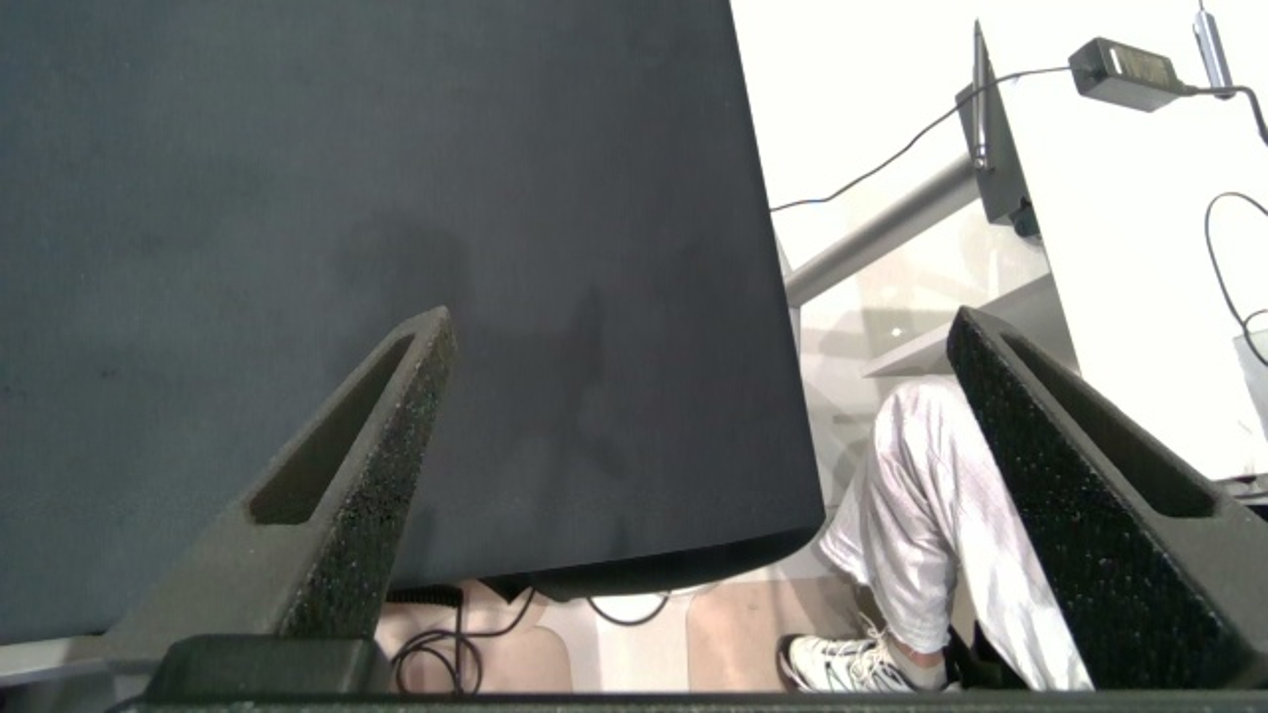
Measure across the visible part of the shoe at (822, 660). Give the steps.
Real span: about 18.0 cm
Edge pixels: (779, 660), (892, 660)
Span in pixels = 892 - 779 = 113 px
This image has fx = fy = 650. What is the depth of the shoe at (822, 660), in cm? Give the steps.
Depth = focal length * real span / span in pixels = 650 * 18.0 / 113 = 103.5 cm
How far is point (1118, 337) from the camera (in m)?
0.558
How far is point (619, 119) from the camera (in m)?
0.417
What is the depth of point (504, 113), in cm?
38.8
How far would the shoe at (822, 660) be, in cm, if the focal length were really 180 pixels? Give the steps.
Depth = focal length * real span / span in pixels = 180 * 18.0 / 113 = 28.7 cm
